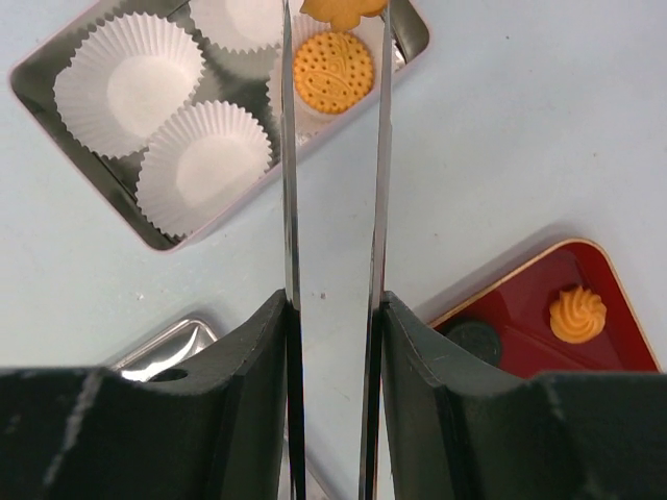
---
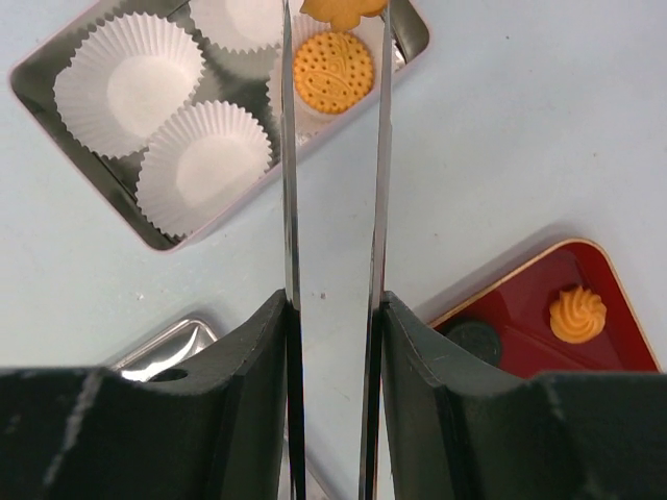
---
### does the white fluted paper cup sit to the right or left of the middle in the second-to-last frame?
Left.

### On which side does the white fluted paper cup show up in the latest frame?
Left.

